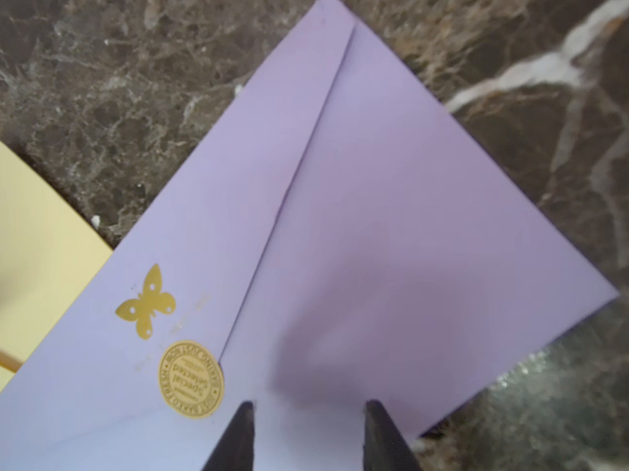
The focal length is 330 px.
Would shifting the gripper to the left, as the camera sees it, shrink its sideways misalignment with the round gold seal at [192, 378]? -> Yes.
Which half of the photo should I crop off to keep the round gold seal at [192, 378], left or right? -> Right.
